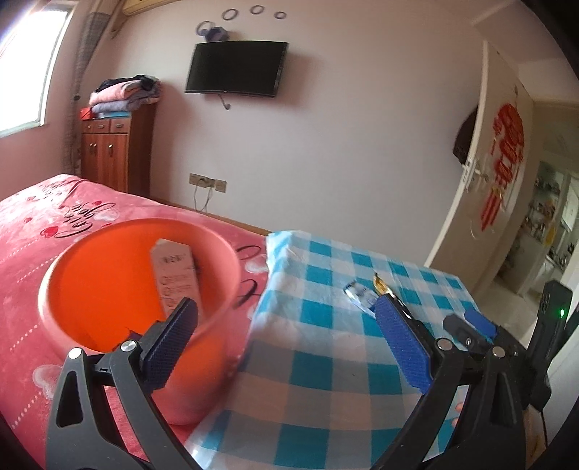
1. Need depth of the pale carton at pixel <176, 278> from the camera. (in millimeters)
250 millimeters
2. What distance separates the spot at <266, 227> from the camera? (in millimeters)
1726 millimeters
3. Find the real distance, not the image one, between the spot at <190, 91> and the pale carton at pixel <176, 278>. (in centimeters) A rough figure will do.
164 centimeters
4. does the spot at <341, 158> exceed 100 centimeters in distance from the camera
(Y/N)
Y
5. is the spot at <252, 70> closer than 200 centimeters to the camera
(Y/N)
Y
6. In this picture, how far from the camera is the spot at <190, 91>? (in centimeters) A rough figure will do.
128 centimeters
